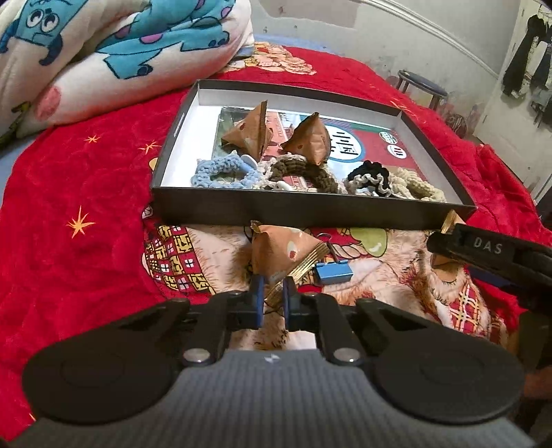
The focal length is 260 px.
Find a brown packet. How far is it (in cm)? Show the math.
Position in the image: (311, 142)
Edges: (297, 127), (329, 156)
Apparent size = sqrt((329 - 297)^2 + (156 - 127)^2) = 43 px
True size ≈ 4.3 cm
Depth = focal length * true size / apparent size = 260 * 4.3 / 43 = 26.0 cm
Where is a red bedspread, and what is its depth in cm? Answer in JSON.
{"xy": [77, 195], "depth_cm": 18.6}
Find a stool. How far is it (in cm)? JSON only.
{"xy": [418, 81], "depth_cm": 100.9}
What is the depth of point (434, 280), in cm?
19.4
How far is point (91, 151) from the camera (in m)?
0.229
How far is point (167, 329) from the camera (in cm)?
7.2
